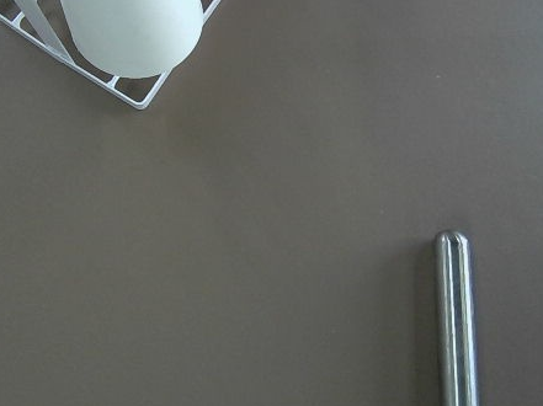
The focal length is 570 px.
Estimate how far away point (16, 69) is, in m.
0.396
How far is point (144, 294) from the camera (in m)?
0.374
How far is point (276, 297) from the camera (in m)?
0.384
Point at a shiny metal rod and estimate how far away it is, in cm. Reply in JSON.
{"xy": [453, 263], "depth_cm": 38.7}
